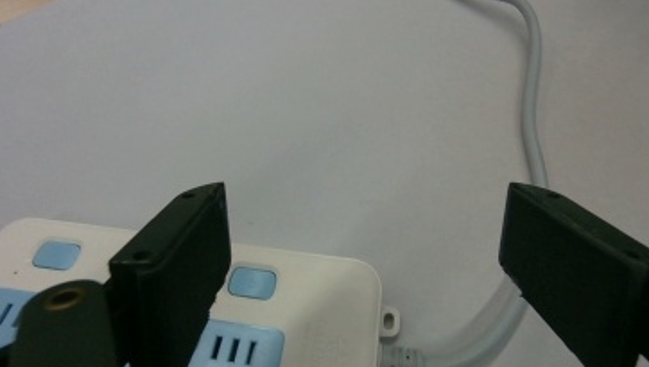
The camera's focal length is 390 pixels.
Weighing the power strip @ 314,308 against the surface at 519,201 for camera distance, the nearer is the surface at 519,201.
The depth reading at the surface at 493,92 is 246 mm.
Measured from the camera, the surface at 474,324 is 170 mm away.
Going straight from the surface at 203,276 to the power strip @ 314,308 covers 73 mm.
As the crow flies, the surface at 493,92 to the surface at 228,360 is 216 mm.
